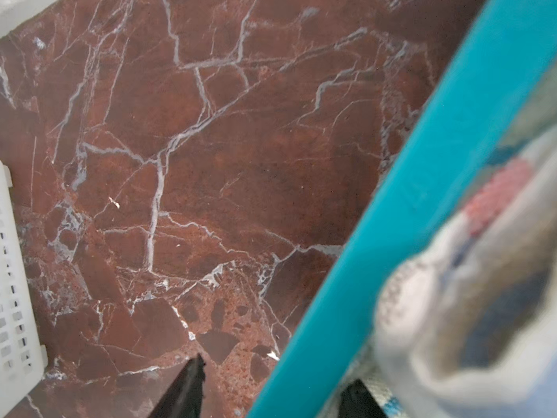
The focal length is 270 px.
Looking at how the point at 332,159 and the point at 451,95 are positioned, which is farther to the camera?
the point at 332,159

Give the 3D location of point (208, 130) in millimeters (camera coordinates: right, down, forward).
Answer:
(-48, -49, 179)

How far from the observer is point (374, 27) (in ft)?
0.50

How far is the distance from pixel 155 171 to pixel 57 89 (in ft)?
0.37

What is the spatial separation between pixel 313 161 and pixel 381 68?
0.193ft

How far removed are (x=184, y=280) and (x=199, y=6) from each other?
17.4 cm

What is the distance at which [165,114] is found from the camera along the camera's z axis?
0.613 ft

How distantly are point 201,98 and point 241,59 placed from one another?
35 mm

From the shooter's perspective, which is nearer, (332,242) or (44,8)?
(332,242)

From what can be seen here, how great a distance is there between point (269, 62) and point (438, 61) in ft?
0.30

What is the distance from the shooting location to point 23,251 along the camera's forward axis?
0.752 feet

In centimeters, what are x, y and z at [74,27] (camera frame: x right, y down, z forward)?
(-15.9, -13.2, 20.4)

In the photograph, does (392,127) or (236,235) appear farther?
(236,235)

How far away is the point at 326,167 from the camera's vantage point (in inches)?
6.35

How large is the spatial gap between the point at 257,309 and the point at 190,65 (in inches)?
6.31

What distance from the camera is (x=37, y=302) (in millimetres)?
228

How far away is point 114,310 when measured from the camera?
20.6 centimetres

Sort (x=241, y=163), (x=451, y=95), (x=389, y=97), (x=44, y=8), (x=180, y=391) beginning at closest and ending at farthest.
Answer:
(x=451, y=95) → (x=180, y=391) → (x=389, y=97) → (x=241, y=163) → (x=44, y=8)

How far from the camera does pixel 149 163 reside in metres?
0.19

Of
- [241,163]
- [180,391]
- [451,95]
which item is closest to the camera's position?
[451,95]

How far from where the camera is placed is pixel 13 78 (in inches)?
8.77

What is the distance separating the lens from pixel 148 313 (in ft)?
0.65

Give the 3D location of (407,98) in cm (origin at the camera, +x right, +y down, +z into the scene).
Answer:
(6.9, -5.5, 15.0)
